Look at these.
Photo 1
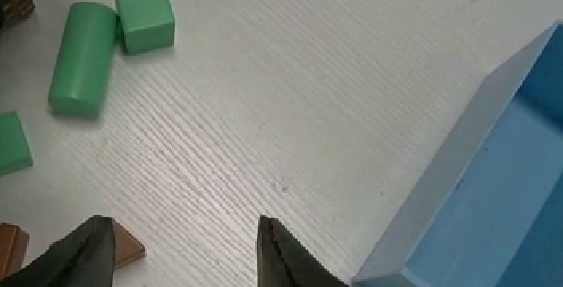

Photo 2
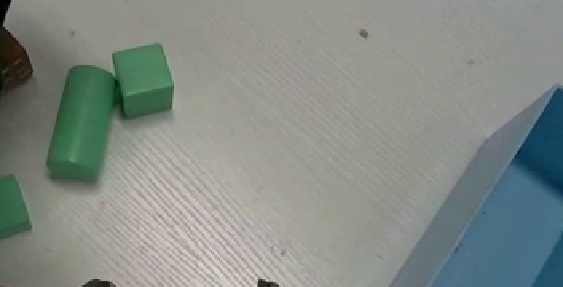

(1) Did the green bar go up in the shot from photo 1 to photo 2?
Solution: no
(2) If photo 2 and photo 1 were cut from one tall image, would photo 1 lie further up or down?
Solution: down
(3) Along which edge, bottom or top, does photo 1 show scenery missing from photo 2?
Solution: bottom
